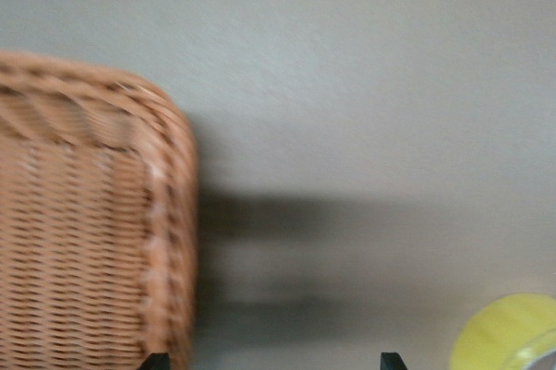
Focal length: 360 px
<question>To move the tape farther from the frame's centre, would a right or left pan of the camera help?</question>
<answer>left</answer>
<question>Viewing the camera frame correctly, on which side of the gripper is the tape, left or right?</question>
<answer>right</answer>
